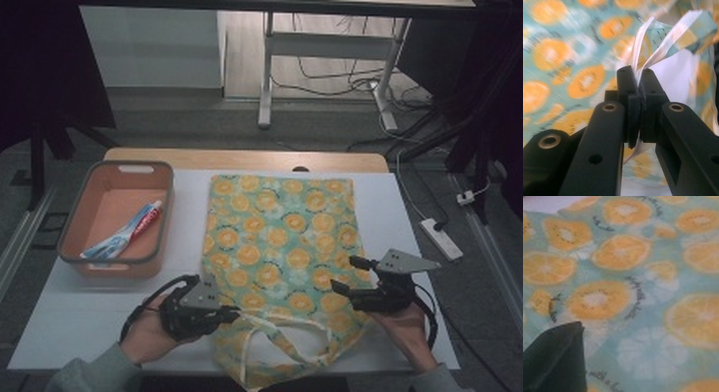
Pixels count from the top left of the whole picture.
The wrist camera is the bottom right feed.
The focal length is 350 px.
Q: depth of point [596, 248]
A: About 31.2 cm.
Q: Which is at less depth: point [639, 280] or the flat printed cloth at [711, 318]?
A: The flat printed cloth at [711, 318].
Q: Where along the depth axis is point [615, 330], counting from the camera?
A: About 21.7 cm.
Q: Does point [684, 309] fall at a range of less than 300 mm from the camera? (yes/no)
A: Yes.
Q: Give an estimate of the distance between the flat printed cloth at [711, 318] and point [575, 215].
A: About 18.3 cm.
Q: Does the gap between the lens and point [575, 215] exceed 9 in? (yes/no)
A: Yes.
